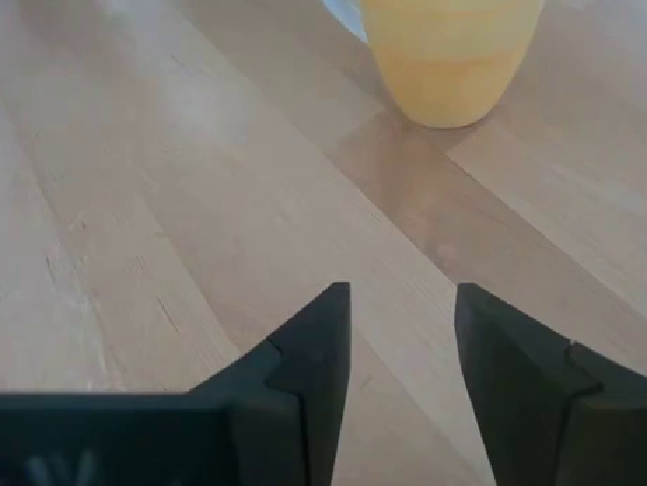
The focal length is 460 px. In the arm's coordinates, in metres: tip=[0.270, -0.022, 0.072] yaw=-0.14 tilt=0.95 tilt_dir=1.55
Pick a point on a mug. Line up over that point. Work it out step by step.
Mug: pixel (446, 35)
Where the gripper would land: (423, 404)
Offset right in the image ≈ 0.021 m
Offset up in the image ≈ 0.128 m
Image right, in the arm's axes = (cos(yaw), sin(yaw)) = (cos(-0.14), sin(-0.14)) = (0.990, -0.140)
Image up, in the arm's axes = (-sin(yaw), cos(yaw)) = (0.140, 0.990)
Move = offset right × image right + offset up × image up = 0.021 × (0.990, -0.140) + 0.128 × (0.140, 0.990) = (0.039, 0.124) m
Target = tip + move = (0.270, -0.022) + (0.039, 0.124) = (0.309, 0.102) m
Length of the move = √(0.039² + 0.124²) = 0.130 m
Lined up already (within 0.02 m)? 0.130 ≥ 0.02, so no
